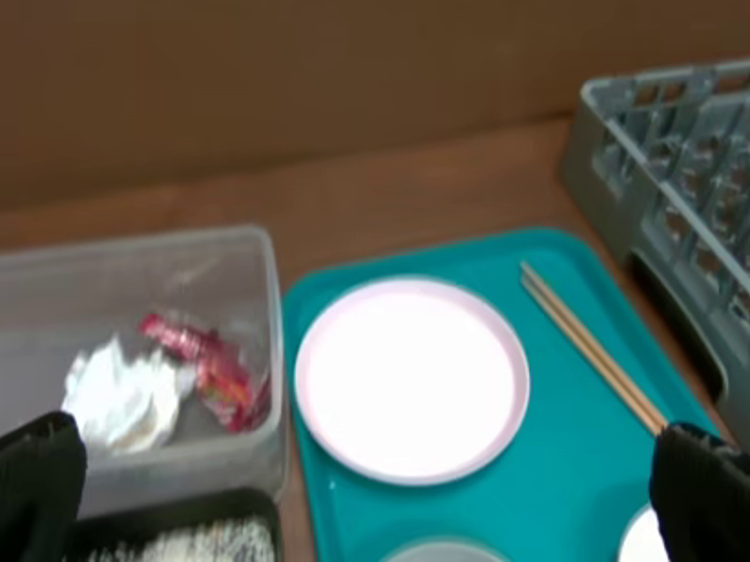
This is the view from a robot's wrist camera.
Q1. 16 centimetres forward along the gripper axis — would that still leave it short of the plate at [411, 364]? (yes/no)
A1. Yes

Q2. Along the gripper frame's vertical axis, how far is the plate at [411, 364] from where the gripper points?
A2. 24.3 centimetres down

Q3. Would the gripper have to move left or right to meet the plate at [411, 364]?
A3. Right

